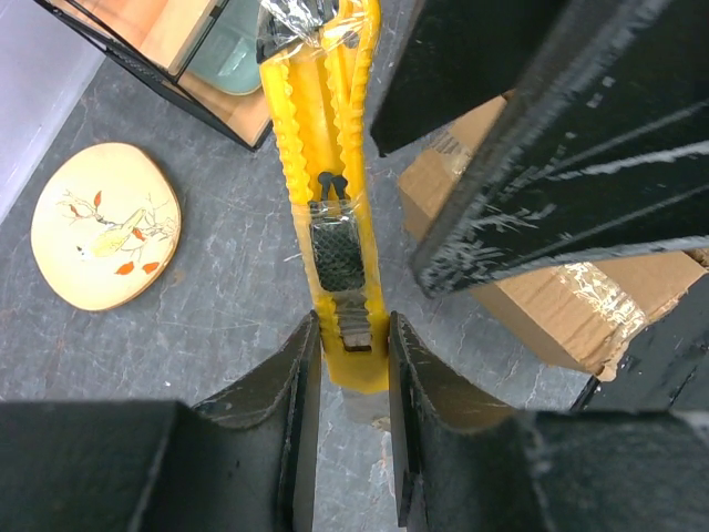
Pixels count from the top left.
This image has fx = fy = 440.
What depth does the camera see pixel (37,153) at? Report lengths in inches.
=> Around 22.8 in
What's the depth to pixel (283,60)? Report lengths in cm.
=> Around 11.0 cm
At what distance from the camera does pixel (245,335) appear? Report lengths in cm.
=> Around 49.4 cm
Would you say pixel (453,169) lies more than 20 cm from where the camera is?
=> Yes
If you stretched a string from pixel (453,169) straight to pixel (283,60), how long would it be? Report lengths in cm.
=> Around 23.3 cm
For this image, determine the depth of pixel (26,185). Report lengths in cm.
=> Around 57.9 cm
